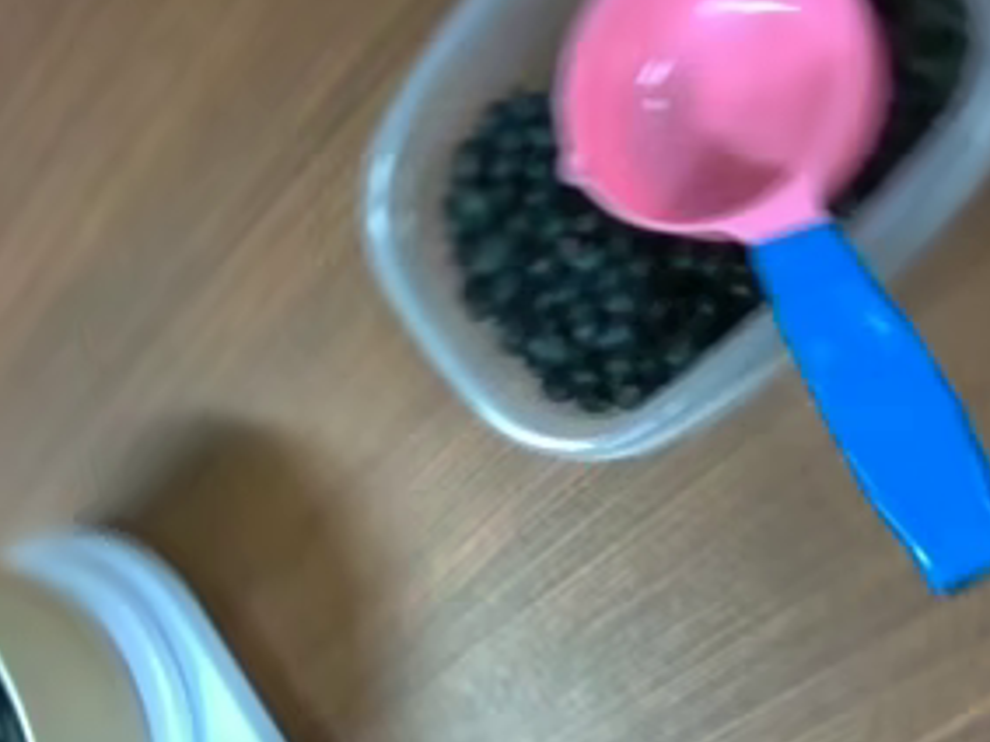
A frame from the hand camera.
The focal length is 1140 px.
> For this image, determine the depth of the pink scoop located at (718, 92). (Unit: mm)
271 mm
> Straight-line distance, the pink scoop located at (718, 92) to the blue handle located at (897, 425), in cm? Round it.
9 cm
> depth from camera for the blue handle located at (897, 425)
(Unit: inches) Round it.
9 in
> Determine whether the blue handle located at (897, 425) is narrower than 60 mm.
Yes
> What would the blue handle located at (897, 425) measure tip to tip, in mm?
80 mm
